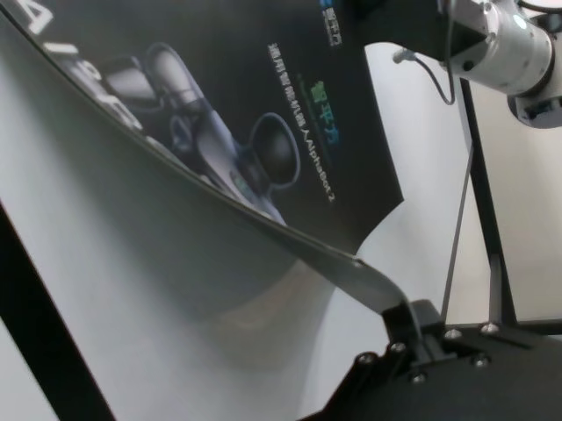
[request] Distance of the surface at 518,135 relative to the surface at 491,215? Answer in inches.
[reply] 9 in
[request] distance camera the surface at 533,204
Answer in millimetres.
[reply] 1495 mm
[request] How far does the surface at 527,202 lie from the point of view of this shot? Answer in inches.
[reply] 59 in
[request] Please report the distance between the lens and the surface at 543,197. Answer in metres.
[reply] 1.48 m
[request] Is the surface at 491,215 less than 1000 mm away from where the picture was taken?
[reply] no
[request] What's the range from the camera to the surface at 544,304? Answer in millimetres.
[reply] 1596 mm
